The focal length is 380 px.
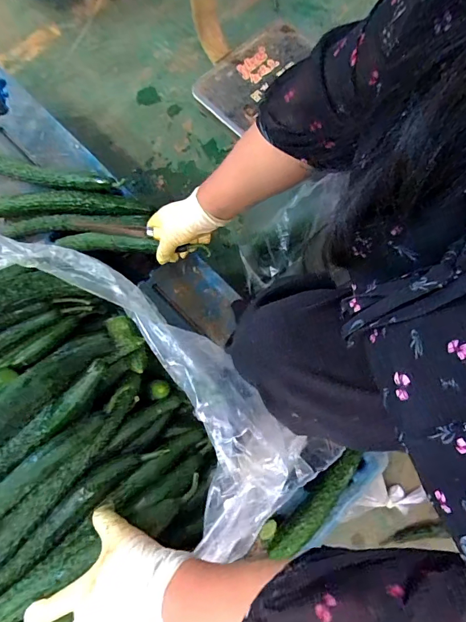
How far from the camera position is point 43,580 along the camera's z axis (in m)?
0.432

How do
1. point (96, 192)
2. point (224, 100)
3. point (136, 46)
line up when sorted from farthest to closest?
point (136, 46)
point (224, 100)
point (96, 192)

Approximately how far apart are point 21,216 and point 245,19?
2.652ft

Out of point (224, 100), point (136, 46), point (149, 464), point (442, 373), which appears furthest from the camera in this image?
point (136, 46)

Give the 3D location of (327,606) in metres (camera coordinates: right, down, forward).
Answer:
(0.064, 0.197, 0.257)

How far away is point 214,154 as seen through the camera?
92.0 centimetres

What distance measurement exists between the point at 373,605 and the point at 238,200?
1.344 ft

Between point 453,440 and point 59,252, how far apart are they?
47.2 centimetres

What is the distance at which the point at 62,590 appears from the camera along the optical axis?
0.413 metres

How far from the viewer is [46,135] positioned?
0.746 metres

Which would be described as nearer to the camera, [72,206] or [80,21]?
[72,206]

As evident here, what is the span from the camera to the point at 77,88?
3.157ft

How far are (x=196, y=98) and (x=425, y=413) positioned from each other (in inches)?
33.72

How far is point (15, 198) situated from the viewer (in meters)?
0.697

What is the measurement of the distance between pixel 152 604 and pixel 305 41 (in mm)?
1048

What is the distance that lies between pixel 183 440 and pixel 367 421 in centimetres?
25.5

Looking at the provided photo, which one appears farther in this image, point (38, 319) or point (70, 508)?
point (38, 319)

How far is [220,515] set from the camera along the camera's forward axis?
0.423 meters

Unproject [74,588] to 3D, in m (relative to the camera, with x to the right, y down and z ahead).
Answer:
(-0.161, 0.283, 0.406)

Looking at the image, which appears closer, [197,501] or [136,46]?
[197,501]

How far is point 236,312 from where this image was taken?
2.074ft

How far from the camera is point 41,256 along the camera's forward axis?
48.7cm

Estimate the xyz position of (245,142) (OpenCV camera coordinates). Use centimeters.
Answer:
(1.5, -19.3, 43.2)
